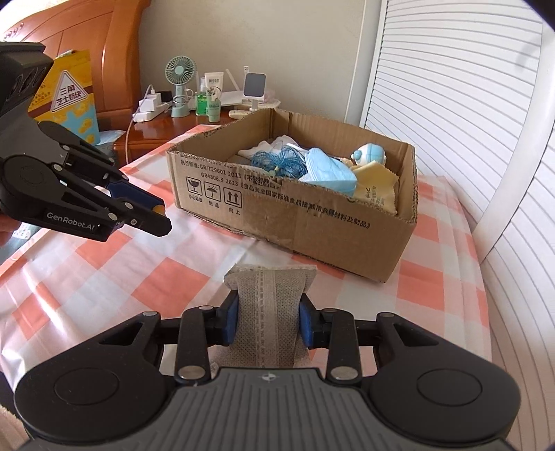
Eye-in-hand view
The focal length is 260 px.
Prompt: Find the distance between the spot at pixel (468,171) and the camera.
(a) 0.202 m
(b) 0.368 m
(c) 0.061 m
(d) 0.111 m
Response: b

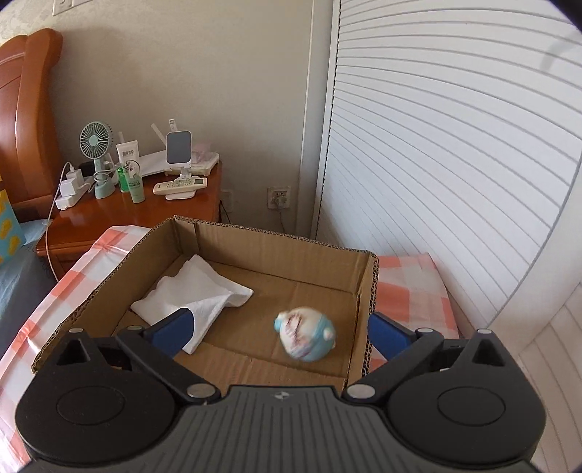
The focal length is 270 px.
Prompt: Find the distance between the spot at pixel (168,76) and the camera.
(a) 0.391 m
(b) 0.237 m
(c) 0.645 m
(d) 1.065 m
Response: c

